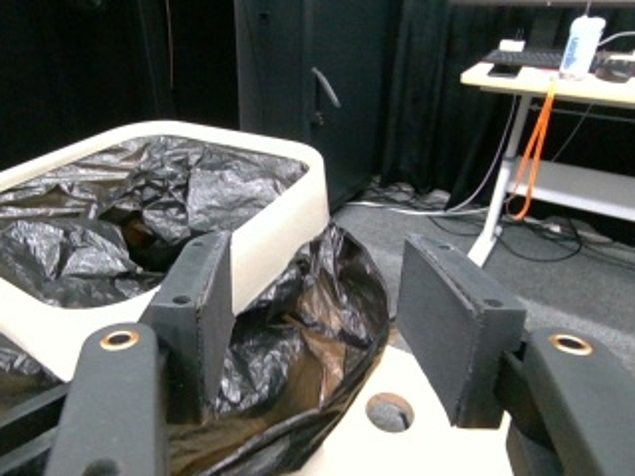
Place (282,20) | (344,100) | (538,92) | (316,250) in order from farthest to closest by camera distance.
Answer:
(344,100), (282,20), (538,92), (316,250)

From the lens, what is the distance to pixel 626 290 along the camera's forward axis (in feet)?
5.309

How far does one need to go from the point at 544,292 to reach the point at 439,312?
1713 millimetres

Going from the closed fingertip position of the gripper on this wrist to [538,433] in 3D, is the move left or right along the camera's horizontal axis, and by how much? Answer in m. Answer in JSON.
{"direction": "right", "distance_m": 0.034}

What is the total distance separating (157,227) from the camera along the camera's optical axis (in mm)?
222

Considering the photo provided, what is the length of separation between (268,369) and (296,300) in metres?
0.037

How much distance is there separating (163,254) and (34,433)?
0.579ft

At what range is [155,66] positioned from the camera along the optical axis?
4.541 ft

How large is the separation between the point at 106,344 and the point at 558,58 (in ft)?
5.150

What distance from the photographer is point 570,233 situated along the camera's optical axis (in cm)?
191.4

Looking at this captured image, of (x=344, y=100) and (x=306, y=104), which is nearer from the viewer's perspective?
(x=306, y=104)

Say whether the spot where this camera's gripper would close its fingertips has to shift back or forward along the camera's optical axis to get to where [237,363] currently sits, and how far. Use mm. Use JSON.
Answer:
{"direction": "forward", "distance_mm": 69}

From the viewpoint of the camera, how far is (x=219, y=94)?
1437mm

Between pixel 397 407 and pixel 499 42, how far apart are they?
174.1 centimetres

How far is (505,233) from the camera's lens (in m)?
1.923

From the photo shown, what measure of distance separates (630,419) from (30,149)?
1.520 metres

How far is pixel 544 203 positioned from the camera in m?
1.963

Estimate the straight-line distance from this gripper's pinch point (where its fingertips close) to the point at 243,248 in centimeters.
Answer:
7.1

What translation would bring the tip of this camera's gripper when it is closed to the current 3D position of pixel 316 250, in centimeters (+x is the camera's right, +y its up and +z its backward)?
(0.0, 0.0, -11.5)

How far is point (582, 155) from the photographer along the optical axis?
1716mm

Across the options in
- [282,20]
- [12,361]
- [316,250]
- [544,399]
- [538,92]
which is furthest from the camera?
[282,20]

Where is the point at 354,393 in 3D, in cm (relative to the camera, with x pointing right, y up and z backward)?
(1.6, -7.0, -19.5)

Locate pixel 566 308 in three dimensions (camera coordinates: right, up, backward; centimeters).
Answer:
(83.5, -23.8, -153.0)

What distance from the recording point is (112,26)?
131.5 centimetres

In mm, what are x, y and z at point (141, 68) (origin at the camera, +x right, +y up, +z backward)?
(-586, 566, -1386)

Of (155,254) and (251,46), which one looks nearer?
(155,254)

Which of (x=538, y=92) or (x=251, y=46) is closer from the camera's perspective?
(x=538, y=92)
